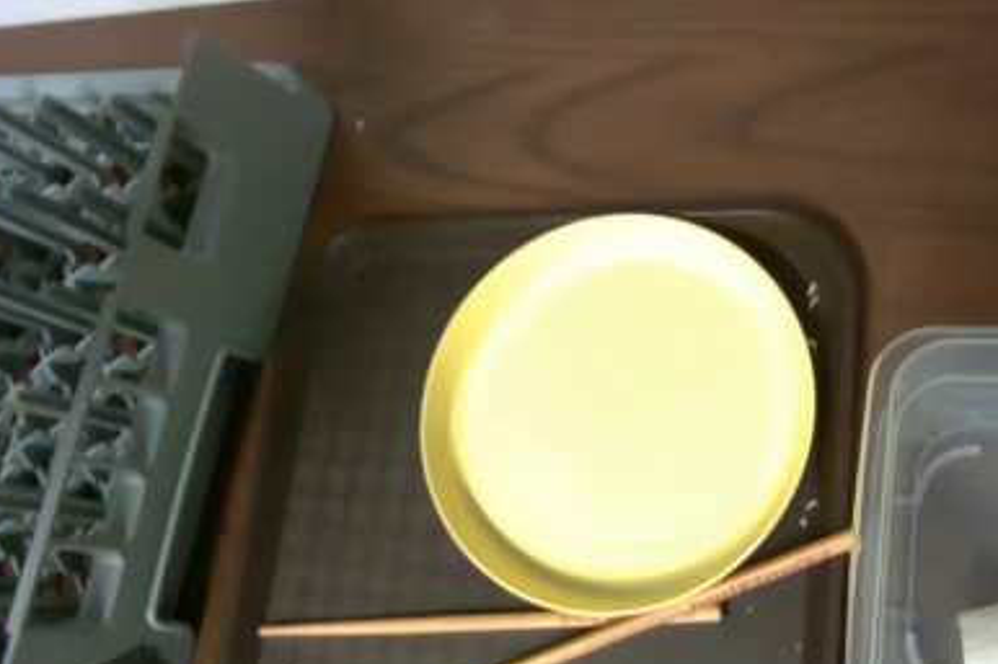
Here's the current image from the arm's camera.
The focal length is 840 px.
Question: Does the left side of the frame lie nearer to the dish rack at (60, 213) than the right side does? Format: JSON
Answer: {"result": "yes"}

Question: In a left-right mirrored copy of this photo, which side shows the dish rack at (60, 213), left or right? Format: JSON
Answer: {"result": "right"}

